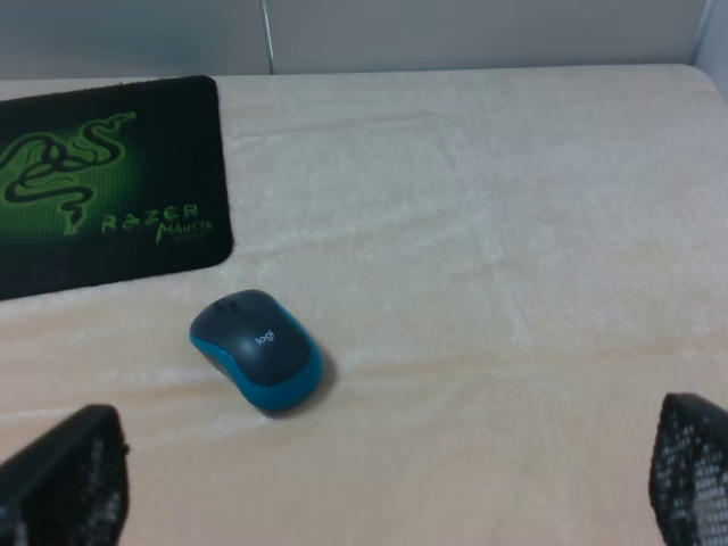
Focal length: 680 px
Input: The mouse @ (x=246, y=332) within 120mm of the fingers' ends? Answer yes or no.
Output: No
